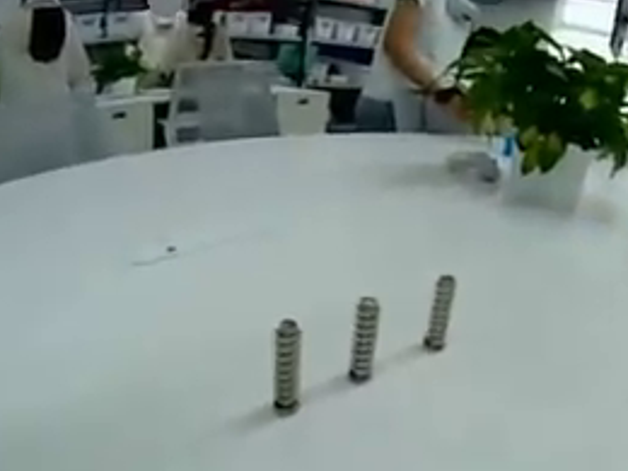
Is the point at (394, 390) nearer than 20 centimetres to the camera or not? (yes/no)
no
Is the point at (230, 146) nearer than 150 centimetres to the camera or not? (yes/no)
yes
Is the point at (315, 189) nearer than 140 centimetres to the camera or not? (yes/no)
yes
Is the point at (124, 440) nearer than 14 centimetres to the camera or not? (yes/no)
no
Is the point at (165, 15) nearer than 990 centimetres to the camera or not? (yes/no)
yes
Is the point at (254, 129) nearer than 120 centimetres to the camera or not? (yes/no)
no
